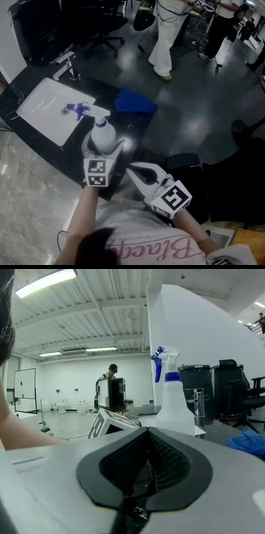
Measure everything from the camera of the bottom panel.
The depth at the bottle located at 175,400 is 20 cm.
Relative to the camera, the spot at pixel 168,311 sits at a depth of 173 cm.
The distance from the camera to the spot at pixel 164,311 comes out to 120 cm.
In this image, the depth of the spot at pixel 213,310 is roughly 170 cm.
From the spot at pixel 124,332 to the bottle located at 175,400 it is 350 cm.
